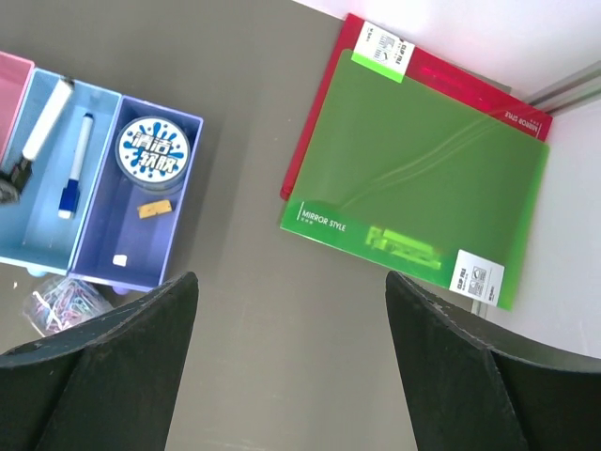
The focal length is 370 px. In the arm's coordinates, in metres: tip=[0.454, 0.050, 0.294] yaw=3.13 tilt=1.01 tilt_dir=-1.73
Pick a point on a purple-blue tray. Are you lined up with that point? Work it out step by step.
Purple-blue tray: pixel (105, 265)
Where the gripper would land, going straight down: (239, 275)
Gap right in the picture ≈ -0.136 m
Gap up in the picture ≈ 0.008 m
Picture right, in the arm's axes = (cos(yaw), sin(yaw)) = (cos(3.13), sin(3.13)) = (-1.000, 0.012)
Picture up, in the arm's axes = (-sin(yaw), cos(yaw)) = (-0.012, -1.000)
Move = gap right × picture right + gap up × picture up = -0.136 × (-1.000, 0.012) + 0.008 × (-0.012, -1.000) = (0.136, -0.010) m
New position = tip + move = (0.454, 0.050) + (0.136, -0.010) = (0.590, 0.040) m
Distance to move = √(0.136² + (-0.010)²) = 0.136 m
Lined up (within 0.02 m)? 0.136 ≥ 0.02, so no
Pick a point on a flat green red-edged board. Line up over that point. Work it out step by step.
Flat green red-edged board: pixel (423, 188)
Where the gripper would land, going straight down: (239, 275)
Gap right in the picture ≈ 0.223 m
Gap up in the picture ≈ 0.108 m
Picture right, in the arm's axes = (cos(yaw), sin(yaw)) = (cos(3.13), sin(3.13)) = (-1.000, 0.012)
Picture up, in the arm's axes = (-sin(yaw), cos(yaw)) = (-0.012, -1.000)
Move = gap right × picture right + gap up × picture up = 0.223 × (-1.000, 0.012) + 0.108 × (-0.012, -1.000) = (-0.224, -0.105) m
New position = tip + move = (0.454, 0.050) + (-0.224, -0.105) = (0.230, -0.055) m
Distance to move = √((-0.224)² + (-0.105)²) = 0.247 m
Lined up to begin with (within 0.02 m)? 0.247 ≥ 0.02, so no
